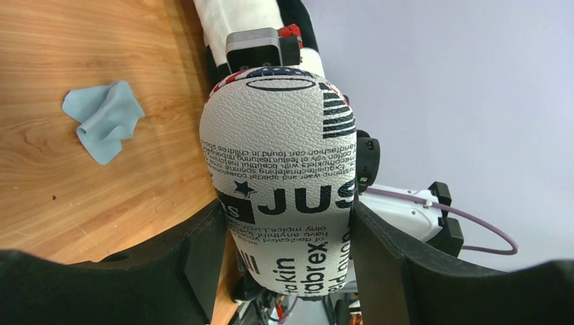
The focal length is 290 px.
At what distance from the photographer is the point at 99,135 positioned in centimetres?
33.5

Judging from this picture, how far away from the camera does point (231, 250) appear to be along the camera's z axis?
550 mm

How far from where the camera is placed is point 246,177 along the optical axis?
0.361ft

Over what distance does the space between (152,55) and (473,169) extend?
0.794 meters

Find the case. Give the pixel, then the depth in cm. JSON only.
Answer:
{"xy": [284, 177], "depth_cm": 10.9}

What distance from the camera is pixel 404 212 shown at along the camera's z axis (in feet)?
1.261

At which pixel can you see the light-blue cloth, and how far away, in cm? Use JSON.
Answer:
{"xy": [102, 120], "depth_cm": 33.3}

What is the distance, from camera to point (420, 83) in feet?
2.457

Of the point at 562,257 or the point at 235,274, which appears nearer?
the point at 235,274

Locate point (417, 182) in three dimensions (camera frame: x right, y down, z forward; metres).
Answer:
(0.355, 0.048, 0.827)

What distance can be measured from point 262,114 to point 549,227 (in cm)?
97.8

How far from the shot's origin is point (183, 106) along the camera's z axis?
19.47 inches

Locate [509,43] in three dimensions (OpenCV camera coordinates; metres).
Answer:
(0.505, -0.284, 0.672)

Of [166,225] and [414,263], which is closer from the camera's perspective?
[414,263]

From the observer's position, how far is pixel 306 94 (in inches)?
3.87

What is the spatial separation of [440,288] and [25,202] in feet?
1.116

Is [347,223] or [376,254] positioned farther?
[347,223]

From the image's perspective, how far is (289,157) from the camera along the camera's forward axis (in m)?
0.105

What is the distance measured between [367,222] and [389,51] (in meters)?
0.741
